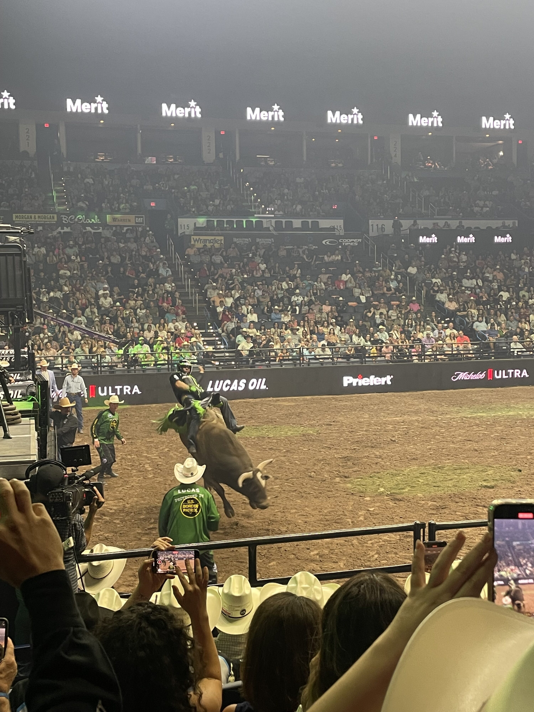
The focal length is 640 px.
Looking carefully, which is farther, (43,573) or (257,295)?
(257,295)

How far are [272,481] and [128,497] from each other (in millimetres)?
2596

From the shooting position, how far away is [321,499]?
10.6 metres

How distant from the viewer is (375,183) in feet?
134

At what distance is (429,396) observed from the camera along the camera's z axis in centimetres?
2028

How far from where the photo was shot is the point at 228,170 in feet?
132

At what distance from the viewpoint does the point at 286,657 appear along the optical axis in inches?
88.4

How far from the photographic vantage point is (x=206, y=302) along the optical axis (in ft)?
92.8

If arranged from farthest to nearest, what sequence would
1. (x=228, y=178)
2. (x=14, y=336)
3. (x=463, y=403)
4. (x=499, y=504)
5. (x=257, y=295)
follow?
(x=228, y=178), (x=257, y=295), (x=463, y=403), (x=14, y=336), (x=499, y=504)

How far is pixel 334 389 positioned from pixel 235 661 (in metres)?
17.2

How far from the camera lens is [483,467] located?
41.2 ft

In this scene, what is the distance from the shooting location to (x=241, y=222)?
116 ft

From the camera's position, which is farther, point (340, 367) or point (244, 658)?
point (340, 367)

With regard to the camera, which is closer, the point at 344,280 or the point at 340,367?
the point at 340,367

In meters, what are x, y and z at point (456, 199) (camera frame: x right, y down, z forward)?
(11.78, -9.72, 40.12)

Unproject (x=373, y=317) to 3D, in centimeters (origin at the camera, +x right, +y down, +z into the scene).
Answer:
(436, -160, 2644)

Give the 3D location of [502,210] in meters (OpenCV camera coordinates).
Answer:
(14.62, -9.04, 39.97)

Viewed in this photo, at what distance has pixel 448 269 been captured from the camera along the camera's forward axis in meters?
33.7

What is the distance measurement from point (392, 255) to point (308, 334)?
1386 cm

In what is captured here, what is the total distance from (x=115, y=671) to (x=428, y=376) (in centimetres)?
2044

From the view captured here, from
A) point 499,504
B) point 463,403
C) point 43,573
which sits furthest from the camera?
point 463,403

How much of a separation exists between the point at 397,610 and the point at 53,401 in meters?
12.6

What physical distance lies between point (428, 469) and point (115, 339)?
1321cm
